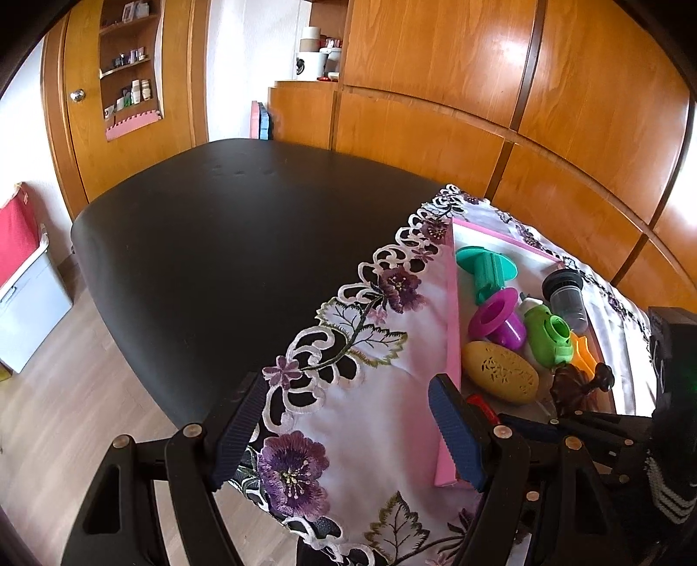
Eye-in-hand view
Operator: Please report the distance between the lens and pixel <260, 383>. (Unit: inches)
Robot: 4.1 inches
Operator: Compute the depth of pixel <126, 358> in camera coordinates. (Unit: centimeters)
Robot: 19.2 centimeters
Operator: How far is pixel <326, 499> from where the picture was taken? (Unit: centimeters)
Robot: 13.0 centimeters
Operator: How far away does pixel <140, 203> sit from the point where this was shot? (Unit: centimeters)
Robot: 35.3 centimeters
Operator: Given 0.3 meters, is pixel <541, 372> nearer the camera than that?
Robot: Yes
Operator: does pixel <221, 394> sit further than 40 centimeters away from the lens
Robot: No
